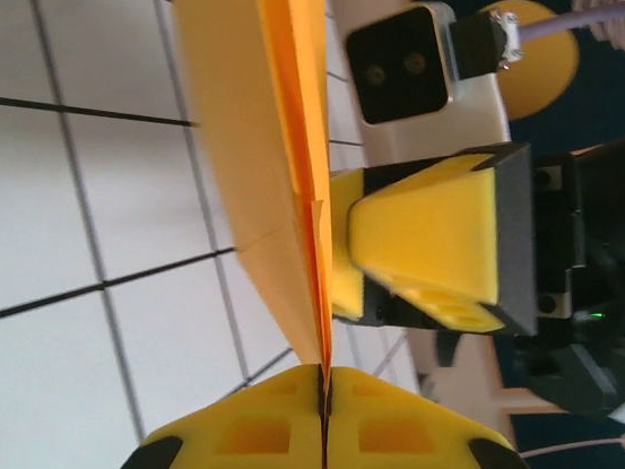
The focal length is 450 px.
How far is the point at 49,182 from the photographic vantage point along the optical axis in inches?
9.08

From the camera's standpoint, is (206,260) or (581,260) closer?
(581,260)

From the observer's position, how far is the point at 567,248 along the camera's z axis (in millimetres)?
153

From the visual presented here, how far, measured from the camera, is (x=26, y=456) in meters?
0.199

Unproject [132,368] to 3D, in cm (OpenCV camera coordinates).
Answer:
(-10.2, 7.6, 25.5)

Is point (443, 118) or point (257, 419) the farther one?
point (443, 118)

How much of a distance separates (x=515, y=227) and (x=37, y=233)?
21.5 centimetres

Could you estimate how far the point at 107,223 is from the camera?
0.258m

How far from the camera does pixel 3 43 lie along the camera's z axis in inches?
8.77

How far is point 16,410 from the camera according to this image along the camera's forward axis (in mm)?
198

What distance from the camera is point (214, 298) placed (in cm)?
32.7

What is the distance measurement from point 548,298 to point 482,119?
0.076 m

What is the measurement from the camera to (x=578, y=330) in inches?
8.50

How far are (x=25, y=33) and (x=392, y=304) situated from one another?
0.766ft

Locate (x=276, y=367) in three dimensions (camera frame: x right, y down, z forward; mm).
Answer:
(-30, 112, 378)

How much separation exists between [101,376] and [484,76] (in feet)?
0.771

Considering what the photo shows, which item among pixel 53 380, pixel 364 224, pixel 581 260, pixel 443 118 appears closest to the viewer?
pixel 364 224

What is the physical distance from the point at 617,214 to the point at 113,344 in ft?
0.849

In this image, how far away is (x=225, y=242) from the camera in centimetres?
34.9

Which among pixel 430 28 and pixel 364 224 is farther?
pixel 430 28

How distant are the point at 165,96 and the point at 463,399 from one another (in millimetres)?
684

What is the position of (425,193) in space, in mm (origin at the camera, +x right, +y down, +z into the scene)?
(29, -10, 114)

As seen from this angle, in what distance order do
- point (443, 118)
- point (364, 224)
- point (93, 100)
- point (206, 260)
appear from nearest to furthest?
1. point (364, 224)
2. point (443, 118)
3. point (93, 100)
4. point (206, 260)
